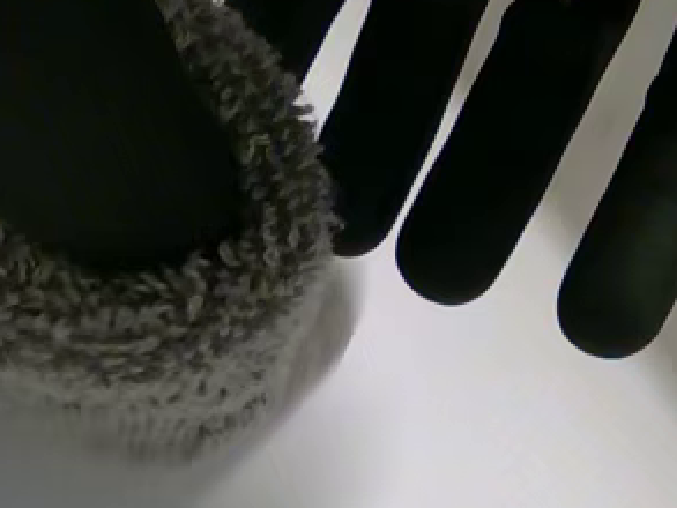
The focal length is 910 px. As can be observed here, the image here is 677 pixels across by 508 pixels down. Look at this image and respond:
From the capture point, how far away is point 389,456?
0.991ft

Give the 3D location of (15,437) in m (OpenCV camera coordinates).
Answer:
(-0.070, 0.040, 0.195)

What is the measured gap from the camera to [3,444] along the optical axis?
0.626ft

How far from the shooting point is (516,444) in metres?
0.39

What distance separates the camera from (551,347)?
50.2 cm

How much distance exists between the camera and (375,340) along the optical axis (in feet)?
1.14

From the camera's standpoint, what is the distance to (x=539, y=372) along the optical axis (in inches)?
18.27

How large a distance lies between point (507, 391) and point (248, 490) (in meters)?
0.20

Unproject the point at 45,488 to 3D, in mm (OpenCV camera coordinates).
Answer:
(-63, 50, 192)

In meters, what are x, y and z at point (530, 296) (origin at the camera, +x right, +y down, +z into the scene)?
(0.111, 0.025, 0.528)

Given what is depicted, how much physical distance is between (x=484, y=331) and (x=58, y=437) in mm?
271

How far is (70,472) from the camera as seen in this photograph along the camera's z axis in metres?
0.20

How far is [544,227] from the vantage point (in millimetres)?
645

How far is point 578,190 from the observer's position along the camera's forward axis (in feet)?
2.11
